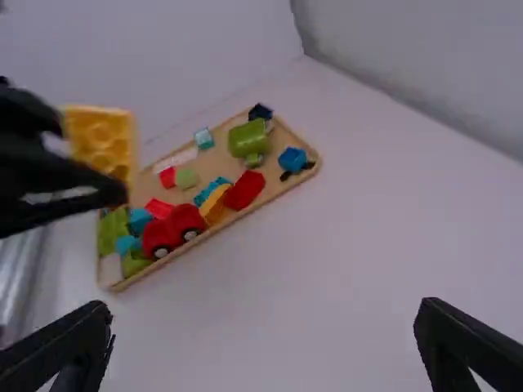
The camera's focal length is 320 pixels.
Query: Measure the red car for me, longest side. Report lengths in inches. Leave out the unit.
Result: 3.6
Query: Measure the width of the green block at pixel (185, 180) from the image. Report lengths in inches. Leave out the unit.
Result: 1.6
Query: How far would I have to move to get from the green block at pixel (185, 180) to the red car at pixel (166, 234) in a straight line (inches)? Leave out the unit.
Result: 5.0
